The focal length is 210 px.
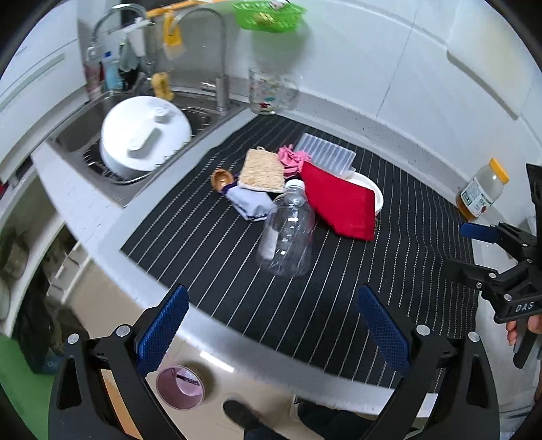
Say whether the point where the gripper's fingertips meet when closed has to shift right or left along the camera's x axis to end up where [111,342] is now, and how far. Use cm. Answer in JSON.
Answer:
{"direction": "left", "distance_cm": 6.2}

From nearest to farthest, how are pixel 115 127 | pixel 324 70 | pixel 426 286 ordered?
pixel 426 286 < pixel 115 127 < pixel 324 70

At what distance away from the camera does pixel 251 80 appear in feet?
1.237

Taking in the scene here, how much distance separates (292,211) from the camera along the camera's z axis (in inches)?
9.30

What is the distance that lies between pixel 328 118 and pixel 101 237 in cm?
54.4

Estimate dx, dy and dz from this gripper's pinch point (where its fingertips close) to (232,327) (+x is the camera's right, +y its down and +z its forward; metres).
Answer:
(-0.045, 0.075, 0.078)

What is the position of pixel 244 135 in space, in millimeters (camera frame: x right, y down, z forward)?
(-59, -190, 390)

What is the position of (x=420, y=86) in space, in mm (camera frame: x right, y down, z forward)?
(321, -311, 287)

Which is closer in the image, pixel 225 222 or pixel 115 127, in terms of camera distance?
pixel 225 222

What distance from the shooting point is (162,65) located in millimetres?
495

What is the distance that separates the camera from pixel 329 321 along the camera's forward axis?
0.224 m

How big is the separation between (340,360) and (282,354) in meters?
0.071

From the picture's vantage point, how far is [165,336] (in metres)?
0.077

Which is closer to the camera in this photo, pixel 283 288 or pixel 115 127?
pixel 283 288

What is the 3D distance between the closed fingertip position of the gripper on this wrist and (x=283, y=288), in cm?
11.6

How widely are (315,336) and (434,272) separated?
23.6cm

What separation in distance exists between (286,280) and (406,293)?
182mm

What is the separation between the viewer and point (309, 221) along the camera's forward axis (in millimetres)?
239

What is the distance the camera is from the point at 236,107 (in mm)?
459

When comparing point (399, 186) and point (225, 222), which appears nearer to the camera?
point (225, 222)

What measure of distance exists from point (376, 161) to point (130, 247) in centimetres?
49.2

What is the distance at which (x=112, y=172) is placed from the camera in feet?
1.085

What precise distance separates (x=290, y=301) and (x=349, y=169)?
235 millimetres

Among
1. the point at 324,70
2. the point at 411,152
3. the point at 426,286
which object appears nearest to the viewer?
the point at 426,286

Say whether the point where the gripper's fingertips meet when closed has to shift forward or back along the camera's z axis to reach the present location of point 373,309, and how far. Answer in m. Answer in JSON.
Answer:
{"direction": "back", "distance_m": 0.041}

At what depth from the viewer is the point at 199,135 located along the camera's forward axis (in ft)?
1.220

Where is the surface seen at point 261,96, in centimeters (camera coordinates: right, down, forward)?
(-2.8, -29.7, 40.0)
